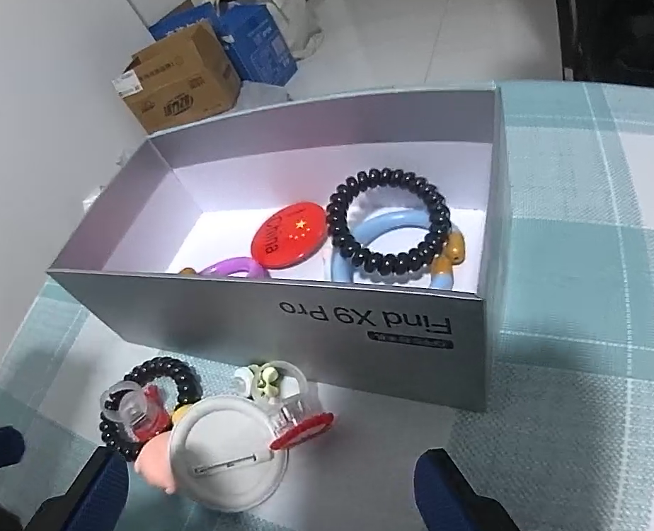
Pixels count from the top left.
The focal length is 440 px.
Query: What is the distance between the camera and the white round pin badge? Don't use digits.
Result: five inches
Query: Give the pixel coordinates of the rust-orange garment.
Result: not visible
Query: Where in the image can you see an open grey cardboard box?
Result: (333, 333)
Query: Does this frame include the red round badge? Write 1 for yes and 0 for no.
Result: 1
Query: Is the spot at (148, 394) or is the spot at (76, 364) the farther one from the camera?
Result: the spot at (76, 364)
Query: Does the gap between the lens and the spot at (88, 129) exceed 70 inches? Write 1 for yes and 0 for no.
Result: 0
